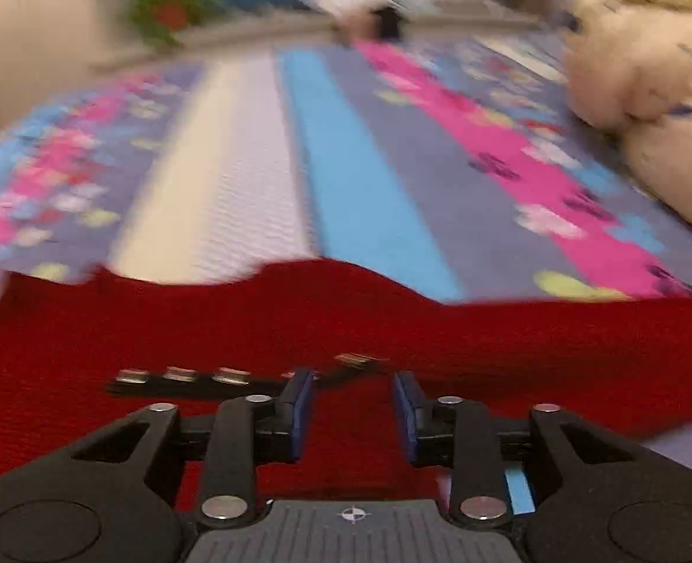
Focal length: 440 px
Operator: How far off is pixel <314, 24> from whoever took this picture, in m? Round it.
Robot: 1.55 m
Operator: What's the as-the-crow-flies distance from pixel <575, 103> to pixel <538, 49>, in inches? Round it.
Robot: 28 in
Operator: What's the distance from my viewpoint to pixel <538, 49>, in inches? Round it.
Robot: 43 in
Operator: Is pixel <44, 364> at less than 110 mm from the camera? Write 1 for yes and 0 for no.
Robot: 0
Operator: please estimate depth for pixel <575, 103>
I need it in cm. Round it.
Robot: 56 cm
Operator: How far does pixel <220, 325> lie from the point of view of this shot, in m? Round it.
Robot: 0.28 m
